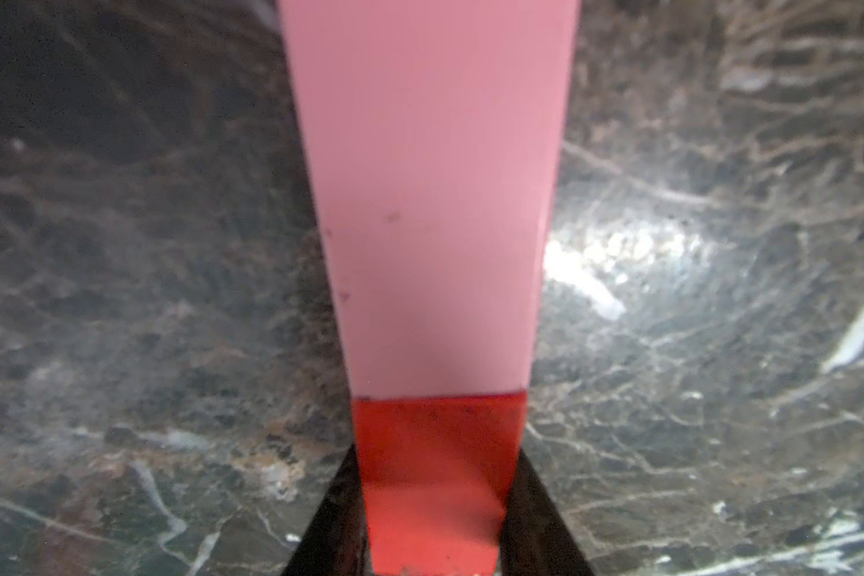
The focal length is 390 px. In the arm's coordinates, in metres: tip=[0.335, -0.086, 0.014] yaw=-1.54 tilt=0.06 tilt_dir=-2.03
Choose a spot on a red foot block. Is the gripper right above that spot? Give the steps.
Red foot block: pixel (438, 447)
Spot straight below the gripper: (435, 461)
Error right in the picture ≈ 0.000 m
Error up in the picture ≈ 0.026 m
Picture right, in the arm's axes = (cos(yaw), sin(yaw)) = (cos(-1.54), sin(-1.54)) = (0.031, -1.000)
Picture up, in the arm's axes = (-sin(yaw), cos(yaw)) = (1.000, 0.031)
Move = error right · picture right + error up · picture up = 0.000 · (0.031, -1.000) + 0.026 · (1.000, 0.031) = (0.026, 0.001) m
New position = tip + move = (0.335, -0.086) + (0.026, 0.001) = (0.361, -0.085) m
Distance to move = √(0.026² + 0.001²) = 0.026 m
Lined up (within 0.02 m)? 0.026 ≥ 0.02, so no
